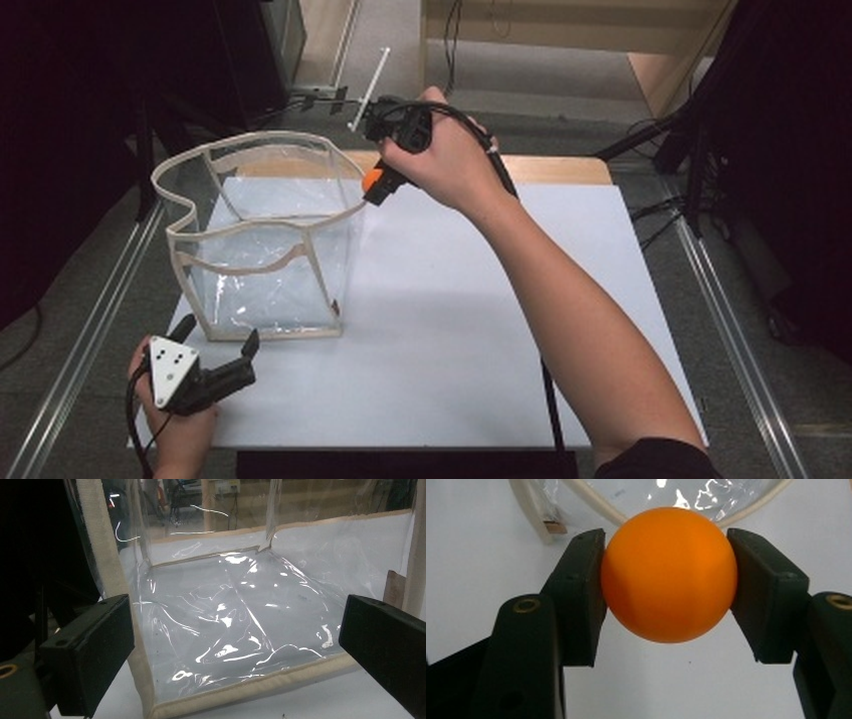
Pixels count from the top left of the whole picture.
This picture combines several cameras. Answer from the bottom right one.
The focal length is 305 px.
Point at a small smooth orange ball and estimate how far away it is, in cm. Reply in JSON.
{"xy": [668, 575], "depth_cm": 8.7}
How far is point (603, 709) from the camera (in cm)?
30.8
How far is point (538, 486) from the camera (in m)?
0.317
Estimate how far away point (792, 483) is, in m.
0.324
